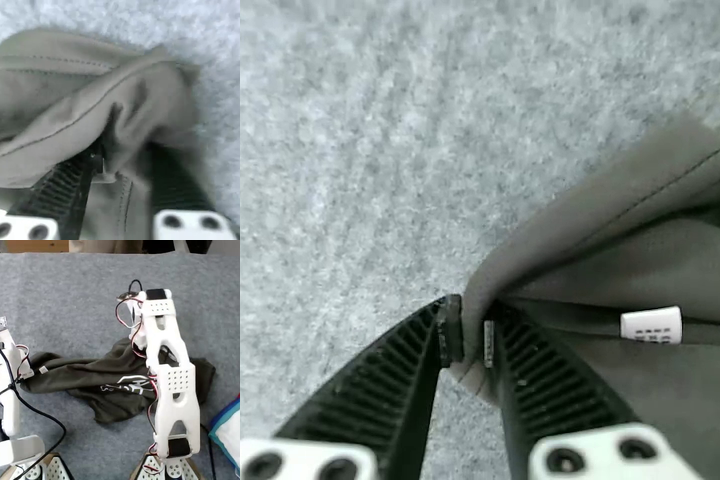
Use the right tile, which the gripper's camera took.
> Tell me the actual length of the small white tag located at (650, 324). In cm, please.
1.8 centimeters
